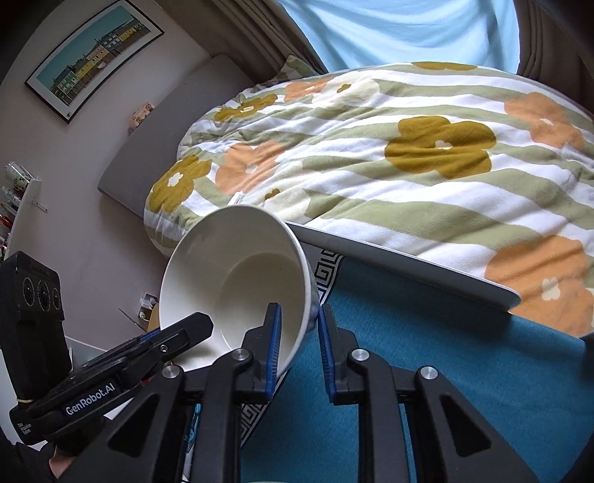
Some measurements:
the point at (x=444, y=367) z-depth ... 13.6 cm.
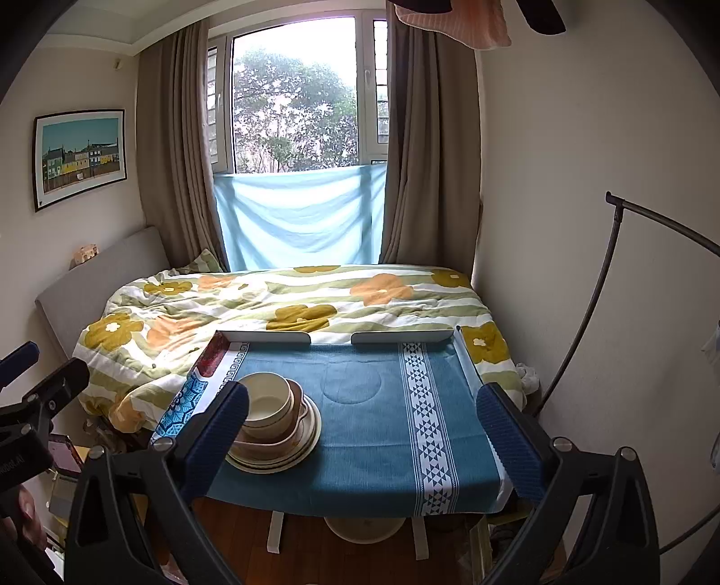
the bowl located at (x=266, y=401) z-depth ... 46.0 cm.
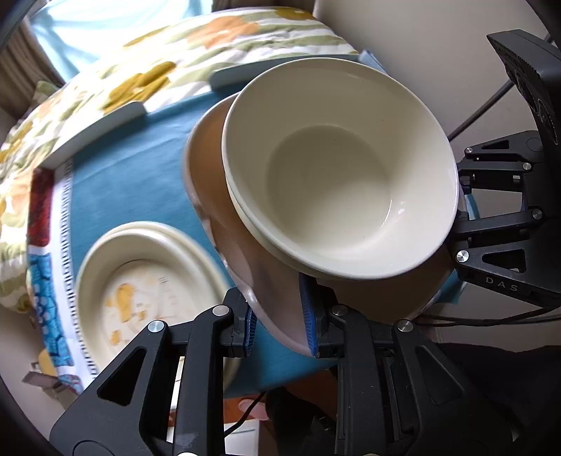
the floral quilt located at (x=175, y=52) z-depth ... 56.9 cm.
